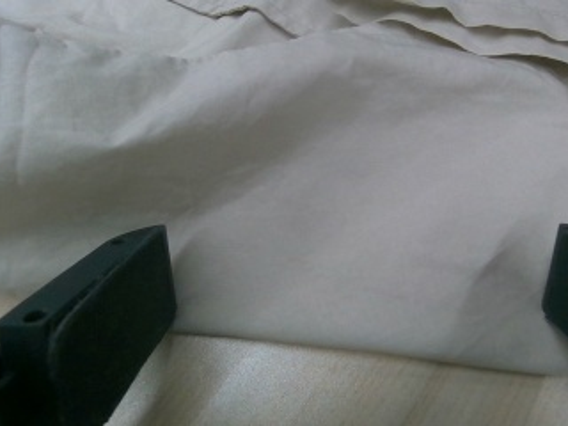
<question>What's the depth to the surface at (x=481, y=45)? Give it in millimetres.</question>
<answer>115 millimeters</answer>
<question>What distance is the surface at (x=437, y=189) from the camera at? Give it in millimetres.</question>
<answer>94 millimeters</answer>
<question>Of the surface at (x=165, y=23) and the surface at (x=263, y=126), which one is farther from the camera?</question>
<answer>the surface at (x=165, y=23)</answer>
<question>Depth of the surface at (x=110, y=57) from the viewer? Give it in millimetres.</question>
<answer>85 millimeters</answer>
<question>distance from camera to the surface at (x=276, y=142)? Give it in millimetres.</question>
<answer>91 millimeters</answer>
<question>Give the depth of the surface at (x=474, y=50) relative to the camera. Give it in millimetres.</question>
<answer>113 millimeters</answer>
<question>need distance the surface at (x=481, y=45) to the surface at (x=110, y=57)
Give it in millimetres.</question>
<answer>105 millimeters</answer>
